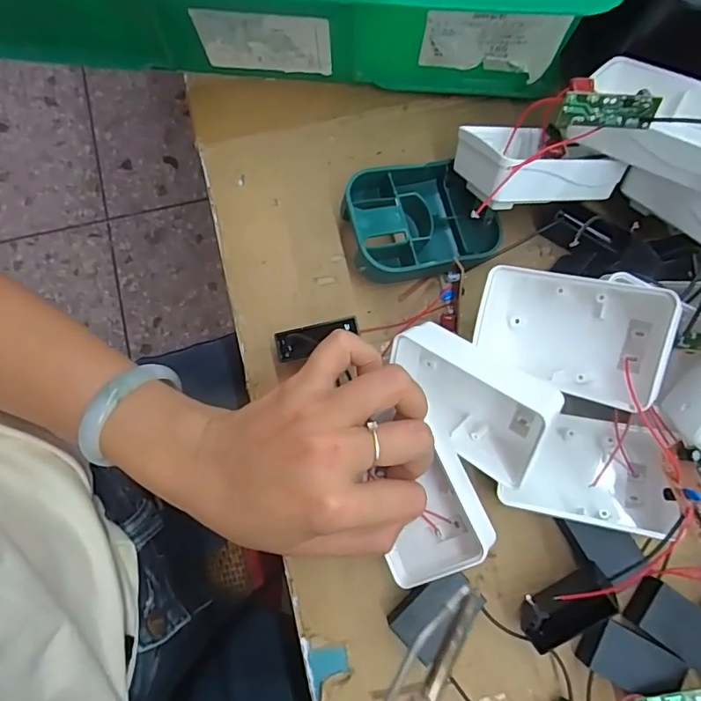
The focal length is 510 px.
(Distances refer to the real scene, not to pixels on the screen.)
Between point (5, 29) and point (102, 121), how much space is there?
973 mm

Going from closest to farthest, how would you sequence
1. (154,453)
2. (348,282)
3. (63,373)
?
(154,453)
(63,373)
(348,282)

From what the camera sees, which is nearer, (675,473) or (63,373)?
(675,473)

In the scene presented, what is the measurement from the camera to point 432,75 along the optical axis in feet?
1.099

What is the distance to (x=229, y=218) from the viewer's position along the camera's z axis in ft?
1.095

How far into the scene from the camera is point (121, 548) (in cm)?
35.2

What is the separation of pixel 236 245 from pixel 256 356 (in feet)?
0.245

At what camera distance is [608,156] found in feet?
0.955

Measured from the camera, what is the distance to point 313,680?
28.9cm

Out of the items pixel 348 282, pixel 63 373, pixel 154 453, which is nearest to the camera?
pixel 154 453

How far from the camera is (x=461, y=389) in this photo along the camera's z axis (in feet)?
0.974

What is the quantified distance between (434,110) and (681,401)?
23.7 centimetres

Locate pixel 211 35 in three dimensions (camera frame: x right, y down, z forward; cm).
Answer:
(-8.4, -19.1, 31.2)

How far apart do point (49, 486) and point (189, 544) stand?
18.2cm

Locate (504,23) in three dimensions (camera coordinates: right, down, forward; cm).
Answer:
(8.6, -18.4, 29.0)

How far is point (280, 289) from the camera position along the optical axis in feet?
1.071

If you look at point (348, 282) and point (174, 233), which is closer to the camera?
point (348, 282)

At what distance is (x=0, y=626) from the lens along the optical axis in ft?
0.705

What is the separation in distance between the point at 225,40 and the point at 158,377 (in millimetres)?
208

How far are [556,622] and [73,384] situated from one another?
0.290 m

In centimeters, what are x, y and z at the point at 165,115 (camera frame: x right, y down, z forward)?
(-42.3, -53.5, 117.4)

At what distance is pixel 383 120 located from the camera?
1.143 feet

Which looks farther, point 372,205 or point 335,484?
point 372,205
